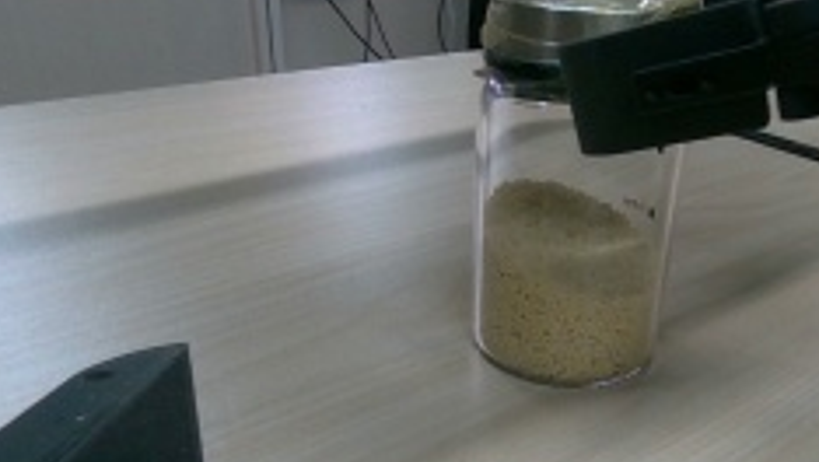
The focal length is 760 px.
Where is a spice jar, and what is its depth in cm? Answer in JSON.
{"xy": [572, 208], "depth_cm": 20.1}
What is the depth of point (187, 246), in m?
0.298
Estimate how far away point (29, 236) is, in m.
0.300
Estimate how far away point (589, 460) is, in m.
0.199
